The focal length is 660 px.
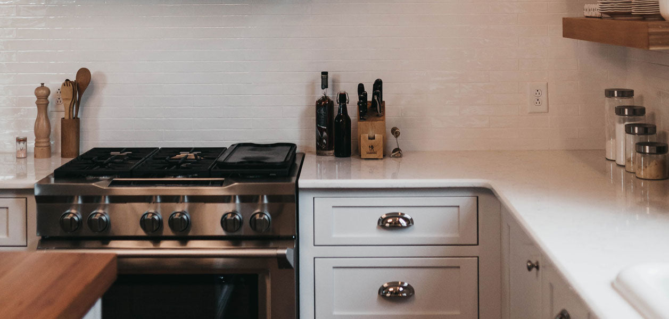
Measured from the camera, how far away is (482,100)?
2.94m

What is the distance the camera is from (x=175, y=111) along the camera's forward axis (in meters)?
2.97

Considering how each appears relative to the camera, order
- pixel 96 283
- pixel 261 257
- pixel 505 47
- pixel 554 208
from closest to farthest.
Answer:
pixel 96 283
pixel 554 208
pixel 261 257
pixel 505 47

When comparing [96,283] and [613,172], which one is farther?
[613,172]

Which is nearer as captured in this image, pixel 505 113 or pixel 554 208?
pixel 554 208

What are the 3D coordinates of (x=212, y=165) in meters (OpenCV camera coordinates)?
(-0.46, 0.02, 2.49)

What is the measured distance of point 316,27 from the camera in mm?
2908

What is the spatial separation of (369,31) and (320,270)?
3.59 ft

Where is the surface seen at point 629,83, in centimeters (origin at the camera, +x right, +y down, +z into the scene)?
(126, -33, 284)

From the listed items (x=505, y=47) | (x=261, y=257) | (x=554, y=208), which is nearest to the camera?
(x=554, y=208)

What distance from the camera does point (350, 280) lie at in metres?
2.43

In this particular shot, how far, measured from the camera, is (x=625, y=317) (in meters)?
1.17

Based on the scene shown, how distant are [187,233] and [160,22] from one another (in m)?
1.07

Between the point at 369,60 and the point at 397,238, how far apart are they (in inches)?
35.0

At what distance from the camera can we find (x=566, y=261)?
1.45 m

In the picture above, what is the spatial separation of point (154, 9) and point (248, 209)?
1.13 metres

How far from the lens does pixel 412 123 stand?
296 centimetres

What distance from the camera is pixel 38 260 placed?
4.67 feet

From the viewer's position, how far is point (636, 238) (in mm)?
1620

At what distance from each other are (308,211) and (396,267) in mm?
378

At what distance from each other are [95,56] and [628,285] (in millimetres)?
2436

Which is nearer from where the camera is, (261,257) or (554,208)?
(554,208)

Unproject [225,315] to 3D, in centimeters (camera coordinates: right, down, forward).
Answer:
(-39, 55, 235)
